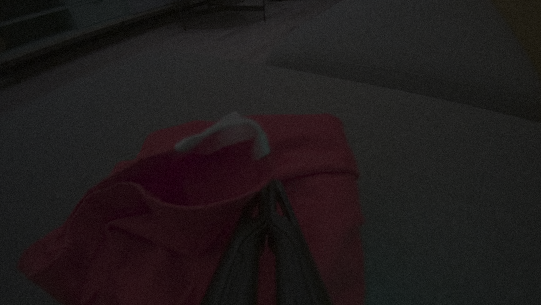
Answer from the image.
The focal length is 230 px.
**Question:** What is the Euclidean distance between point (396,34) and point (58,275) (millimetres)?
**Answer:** 634

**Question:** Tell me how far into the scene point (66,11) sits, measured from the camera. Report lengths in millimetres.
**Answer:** 1578

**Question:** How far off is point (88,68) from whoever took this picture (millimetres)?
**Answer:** 1548

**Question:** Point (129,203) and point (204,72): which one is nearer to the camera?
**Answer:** point (129,203)

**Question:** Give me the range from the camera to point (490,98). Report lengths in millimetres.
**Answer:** 393

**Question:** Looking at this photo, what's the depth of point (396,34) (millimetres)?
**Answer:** 511

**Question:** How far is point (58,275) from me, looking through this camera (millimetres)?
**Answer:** 92

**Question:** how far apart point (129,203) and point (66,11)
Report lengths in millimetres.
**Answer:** 2240

